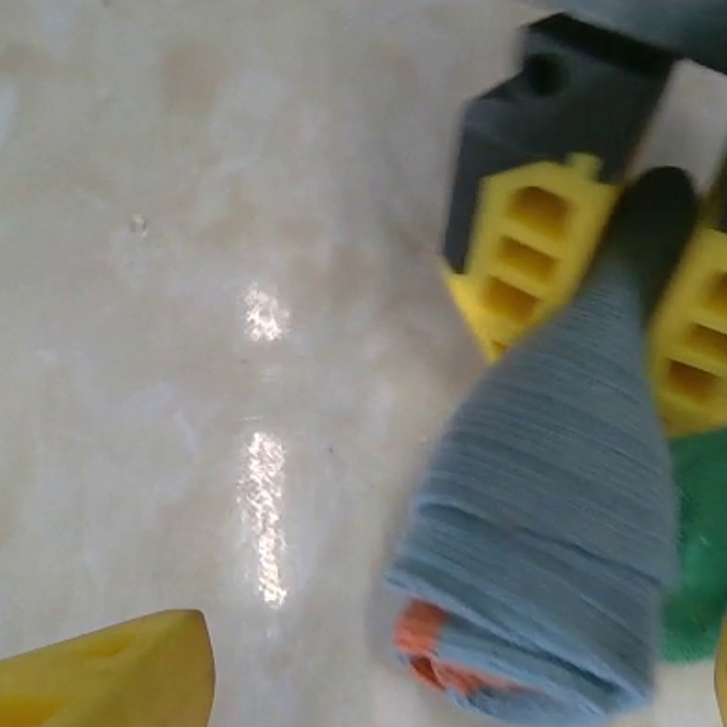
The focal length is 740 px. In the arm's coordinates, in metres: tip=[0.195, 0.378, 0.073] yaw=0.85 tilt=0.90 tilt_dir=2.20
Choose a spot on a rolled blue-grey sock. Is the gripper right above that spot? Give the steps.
Rolled blue-grey sock: at (563, 513)
Spot straight below the gripper: (421, 658)
Gap right in the picture ≈ 0.020 m
Gap up in the picture ≈ 0.021 m
Picture right, in the arm's axes = (cos(yaw), sin(yaw)) = (cos(0.85), sin(0.85)) = (0.660, 0.751)
Picture up, in the arm's axes = (-sin(yaw), cos(yaw)) = (-0.751, 0.660)
Move = gap right × picture right + gap up × picture up = 0.020 × (0.660, 0.751) + 0.021 × (-0.751, 0.660) = (-0.003, 0.029) m
Goal = tip + move = (0.195, 0.378) + (-0.003, 0.029) = (0.192, 0.407) m
Distance to move = √((-0.003)² + 0.029²) = 0.029 m
Lined up (within 0.02 m)? 0.029 ≥ 0.02, so no
